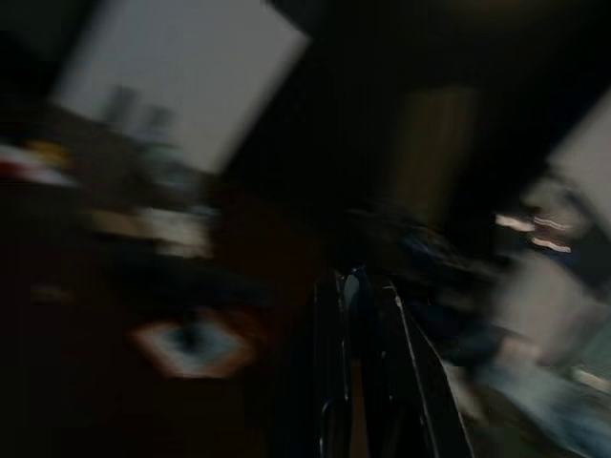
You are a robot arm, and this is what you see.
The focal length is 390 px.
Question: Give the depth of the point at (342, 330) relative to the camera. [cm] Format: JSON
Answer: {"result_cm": 7.8}

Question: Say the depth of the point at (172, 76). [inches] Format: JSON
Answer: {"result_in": 31.4}

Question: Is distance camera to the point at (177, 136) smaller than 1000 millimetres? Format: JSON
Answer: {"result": true}

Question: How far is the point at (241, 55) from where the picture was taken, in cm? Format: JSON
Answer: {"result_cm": 82.1}

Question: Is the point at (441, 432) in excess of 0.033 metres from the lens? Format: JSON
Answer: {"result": true}

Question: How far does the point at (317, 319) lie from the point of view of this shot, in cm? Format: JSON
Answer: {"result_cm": 8.1}

